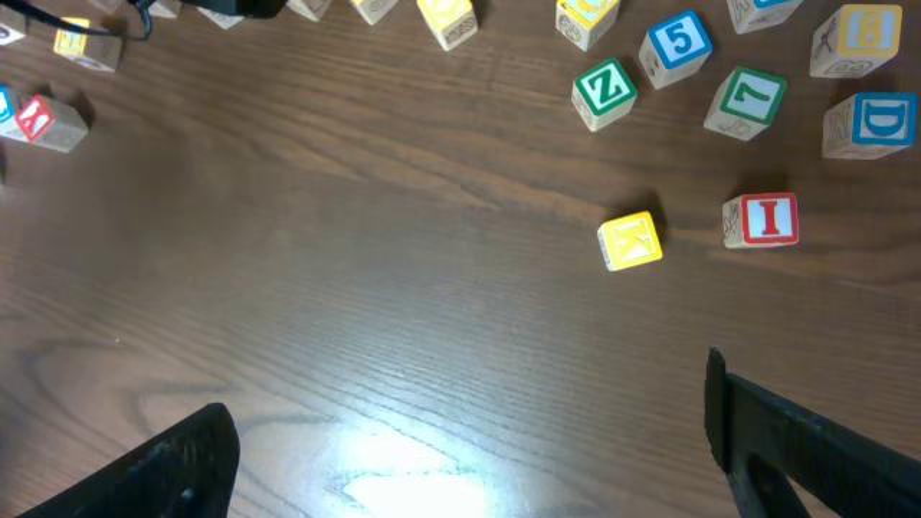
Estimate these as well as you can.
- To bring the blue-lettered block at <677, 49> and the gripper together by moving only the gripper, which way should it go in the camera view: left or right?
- right
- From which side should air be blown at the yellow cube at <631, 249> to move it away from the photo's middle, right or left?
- left
